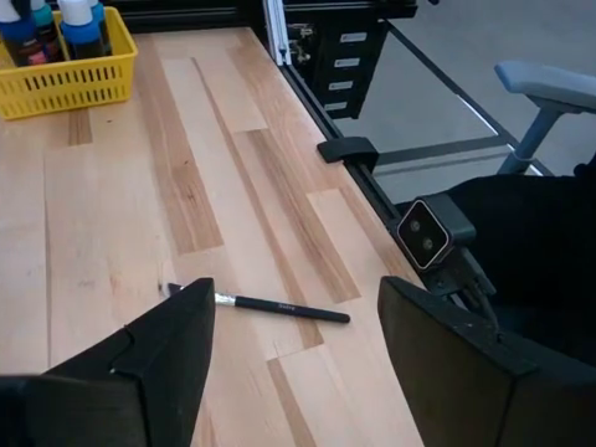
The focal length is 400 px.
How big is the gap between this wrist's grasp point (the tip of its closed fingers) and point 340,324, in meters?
0.20

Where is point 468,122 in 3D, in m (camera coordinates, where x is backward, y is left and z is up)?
(-2.136, -0.873, 0.520)

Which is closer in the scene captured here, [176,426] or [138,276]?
[176,426]

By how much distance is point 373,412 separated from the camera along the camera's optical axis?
25.8cm

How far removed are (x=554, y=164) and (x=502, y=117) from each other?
15.37 inches

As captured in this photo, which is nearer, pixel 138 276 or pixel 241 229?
pixel 138 276

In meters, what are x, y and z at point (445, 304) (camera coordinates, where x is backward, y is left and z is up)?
(-0.090, -0.032, -0.018)

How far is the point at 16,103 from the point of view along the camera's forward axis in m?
0.36

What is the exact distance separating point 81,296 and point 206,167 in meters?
0.16

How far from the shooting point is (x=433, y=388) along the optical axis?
0.269 ft

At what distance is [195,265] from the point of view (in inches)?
12.07

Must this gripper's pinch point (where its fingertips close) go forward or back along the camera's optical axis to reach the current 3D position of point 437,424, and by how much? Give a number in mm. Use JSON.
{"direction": "back", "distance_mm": 29}

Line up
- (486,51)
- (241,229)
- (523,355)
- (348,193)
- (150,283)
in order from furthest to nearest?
(486,51), (348,193), (241,229), (150,283), (523,355)

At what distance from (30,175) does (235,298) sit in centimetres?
22.0

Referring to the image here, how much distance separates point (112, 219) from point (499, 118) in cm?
230.7

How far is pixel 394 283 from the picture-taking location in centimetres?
10.2

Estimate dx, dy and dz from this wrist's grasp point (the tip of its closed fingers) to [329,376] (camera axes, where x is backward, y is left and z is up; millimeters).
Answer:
(-159, -19, -82)

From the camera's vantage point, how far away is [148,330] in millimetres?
70

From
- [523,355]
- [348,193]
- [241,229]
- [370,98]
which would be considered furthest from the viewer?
[370,98]

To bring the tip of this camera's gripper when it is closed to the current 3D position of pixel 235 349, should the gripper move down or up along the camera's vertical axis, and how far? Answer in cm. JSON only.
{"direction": "down", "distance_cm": 6.5}

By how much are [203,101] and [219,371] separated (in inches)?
12.05

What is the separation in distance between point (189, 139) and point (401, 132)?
173.8 centimetres

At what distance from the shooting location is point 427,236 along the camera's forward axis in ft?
1.03

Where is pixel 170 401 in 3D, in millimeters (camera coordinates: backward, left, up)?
(-68, 22, -31)

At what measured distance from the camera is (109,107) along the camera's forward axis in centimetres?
41.5

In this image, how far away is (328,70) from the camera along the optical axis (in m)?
0.69

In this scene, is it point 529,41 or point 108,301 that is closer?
point 108,301
